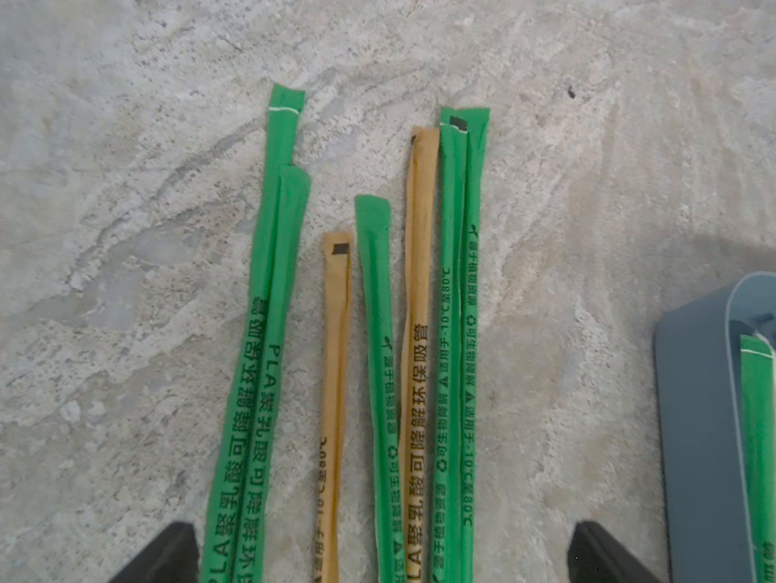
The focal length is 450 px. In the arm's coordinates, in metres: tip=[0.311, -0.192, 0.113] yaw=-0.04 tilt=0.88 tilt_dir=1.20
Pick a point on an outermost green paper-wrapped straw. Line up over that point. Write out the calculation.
Outermost green paper-wrapped straw: at (295, 182)
Where the gripper would land: (302, 501)
Offset right in the picture ≈ -0.012 m
Offset up in the picture ≈ 0.126 m
Picture right, in the arm's axes = (cos(yaw), sin(yaw)) = (cos(-0.04), sin(-0.04)) = (0.999, -0.040)
Picture up, in the arm's axes = (-sin(yaw), cos(yaw)) = (0.040, 0.999)
Move = offset right × picture right + offset up × picture up = -0.012 × (0.999, -0.040) + 0.126 × (0.040, 0.999) = (-0.007, 0.126) m
Goal = tip + move = (0.311, -0.192) + (-0.007, 0.126) = (0.304, -0.066) m
Length of the move = √((-0.007)² + 0.126²) = 0.126 m
Lined up before moving (within 0.02 m)? 0.126 ≥ 0.02, so no
